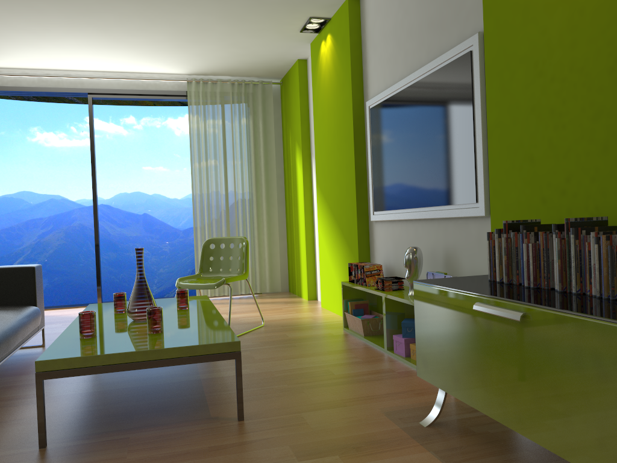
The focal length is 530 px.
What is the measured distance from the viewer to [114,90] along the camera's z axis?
20.1ft

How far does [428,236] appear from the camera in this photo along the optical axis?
3383mm

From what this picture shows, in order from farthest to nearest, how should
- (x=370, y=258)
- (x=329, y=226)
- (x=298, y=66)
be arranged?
1. (x=298, y=66)
2. (x=329, y=226)
3. (x=370, y=258)

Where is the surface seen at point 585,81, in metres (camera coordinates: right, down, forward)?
(1.02, -0.55, 1.97)

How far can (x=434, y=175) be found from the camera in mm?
3211

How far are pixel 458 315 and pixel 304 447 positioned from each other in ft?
2.49

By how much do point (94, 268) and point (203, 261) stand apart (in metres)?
8.22

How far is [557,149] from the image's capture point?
2.12 m

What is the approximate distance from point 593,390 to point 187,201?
459 inches

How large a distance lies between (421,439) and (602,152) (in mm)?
1247

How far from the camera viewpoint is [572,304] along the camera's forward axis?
1.51 m

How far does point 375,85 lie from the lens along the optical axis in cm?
409

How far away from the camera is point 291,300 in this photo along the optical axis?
592cm

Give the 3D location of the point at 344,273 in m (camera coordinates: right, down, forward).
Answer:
(0.32, 0.36, 4.64)

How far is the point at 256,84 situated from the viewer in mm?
6487

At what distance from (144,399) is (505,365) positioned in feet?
5.87

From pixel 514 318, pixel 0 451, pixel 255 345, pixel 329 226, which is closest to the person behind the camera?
pixel 514 318

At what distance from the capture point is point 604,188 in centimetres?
191

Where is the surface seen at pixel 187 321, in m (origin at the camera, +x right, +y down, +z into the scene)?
(-0.65, 0.48, 2.86)

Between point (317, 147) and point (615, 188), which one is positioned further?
point (317, 147)

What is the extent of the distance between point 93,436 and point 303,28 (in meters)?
3.89

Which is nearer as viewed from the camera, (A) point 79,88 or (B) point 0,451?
(B) point 0,451

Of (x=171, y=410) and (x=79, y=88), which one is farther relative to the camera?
(x=79, y=88)
